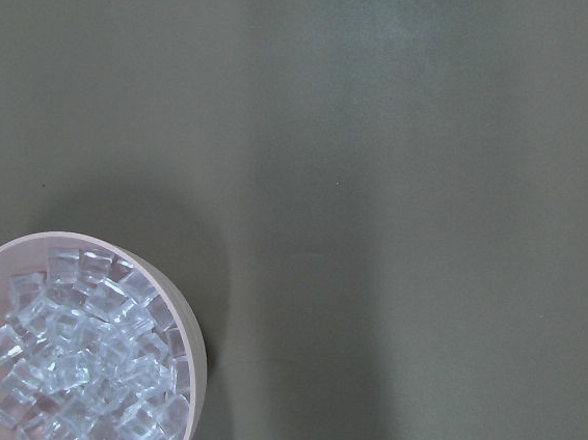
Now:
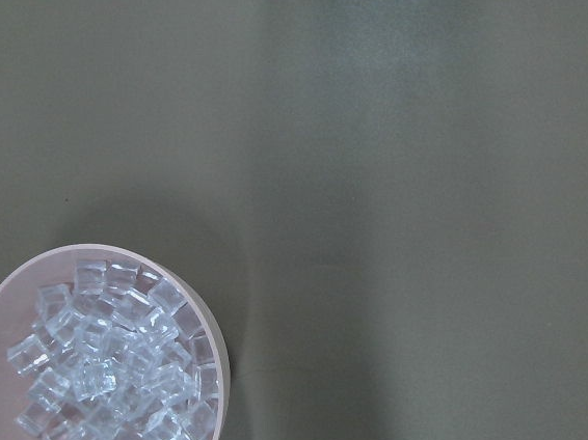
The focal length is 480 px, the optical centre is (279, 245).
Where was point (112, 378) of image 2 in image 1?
[85, 370]
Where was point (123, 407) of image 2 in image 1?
[97, 400]
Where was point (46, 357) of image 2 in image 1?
[19, 348]
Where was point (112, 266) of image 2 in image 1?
[86, 254]
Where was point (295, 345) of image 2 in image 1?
[277, 336]
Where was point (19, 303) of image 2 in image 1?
out of view
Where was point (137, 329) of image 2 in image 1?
[111, 320]
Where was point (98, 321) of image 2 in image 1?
[71, 311]
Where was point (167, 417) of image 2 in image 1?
[142, 411]
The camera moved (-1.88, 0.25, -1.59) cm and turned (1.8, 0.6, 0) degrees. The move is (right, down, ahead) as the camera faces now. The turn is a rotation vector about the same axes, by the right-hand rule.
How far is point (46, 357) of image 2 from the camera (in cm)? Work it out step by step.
Same point in image 1: (19, 348)
Lens distortion: small
With the camera's turn undone = (19, 348) rotated by (-1.8, -0.6, 0) degrees = (11, 365)
Shift in x = 11 − 46 = -35 px
Pixels from centre = 11 − 279 = -268 px
Depth = (focal length × move right − pixels from centre × move ahead) / shift = (480 × (-1.88) − (-268) × (-1.59)) / (-35) = (-902.4 − 426.12) / (-35) = -1328.52 / (-35) = 38.0 cm
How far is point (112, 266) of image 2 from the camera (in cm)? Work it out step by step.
Same point in image 1: (86, 254)
Lens distortion: small
With the camera's turn undone = (86, 254) rotated by (-1.8, -0.6, 0) degrees = (80, 269)
Shift in x = 80 − 112 = -32 px
Pixels from centre = 80 − 279 = -199 px
Depth = (focal length × move right − pixels from centre × move ahead) / shift = (480 × (-1.88) − (-199) × (-1.59)) / (-32) = (-902.4 − 316.41) / (-32) = -1218.81 / (-32) = 38.1 cm
